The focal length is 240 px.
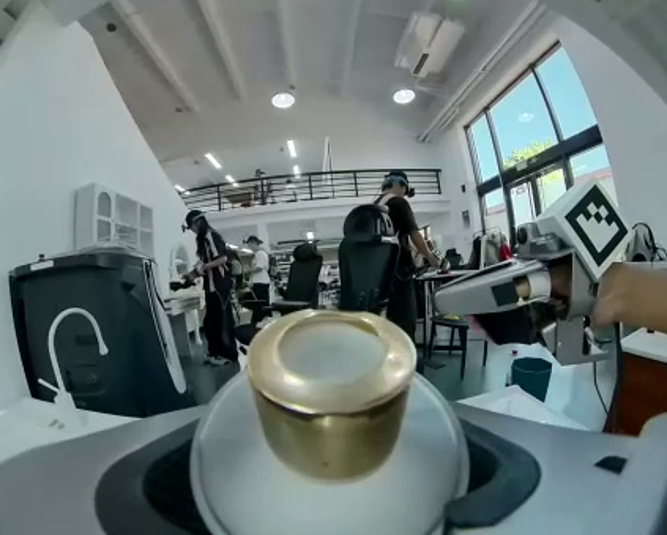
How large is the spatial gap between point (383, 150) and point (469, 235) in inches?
124.72

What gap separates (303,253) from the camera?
1.972 metres

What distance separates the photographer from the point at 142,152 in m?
2.415

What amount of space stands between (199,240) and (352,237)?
1921 millimetres

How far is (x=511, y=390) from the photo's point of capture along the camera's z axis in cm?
52.1

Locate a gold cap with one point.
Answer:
(328, 392)

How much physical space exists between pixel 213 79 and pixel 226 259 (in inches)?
221.23

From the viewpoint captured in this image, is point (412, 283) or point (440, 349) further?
point (440, 349)

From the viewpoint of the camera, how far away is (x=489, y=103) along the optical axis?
4271 mm

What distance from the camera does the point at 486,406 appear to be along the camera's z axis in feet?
1.594

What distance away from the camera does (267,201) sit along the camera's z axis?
6106 millimetres

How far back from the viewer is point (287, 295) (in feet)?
6.497

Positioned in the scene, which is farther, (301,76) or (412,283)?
(301,76)

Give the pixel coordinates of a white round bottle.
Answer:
[328, 499]

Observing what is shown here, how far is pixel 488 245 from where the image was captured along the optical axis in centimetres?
467.2

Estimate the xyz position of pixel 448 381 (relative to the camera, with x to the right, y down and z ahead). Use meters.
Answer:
(0.844, 0.816, 1.508)

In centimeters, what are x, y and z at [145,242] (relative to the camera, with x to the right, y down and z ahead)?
(-211.7, -32.3, 226.9)

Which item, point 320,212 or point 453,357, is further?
point 320,212

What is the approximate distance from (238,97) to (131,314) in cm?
669.3
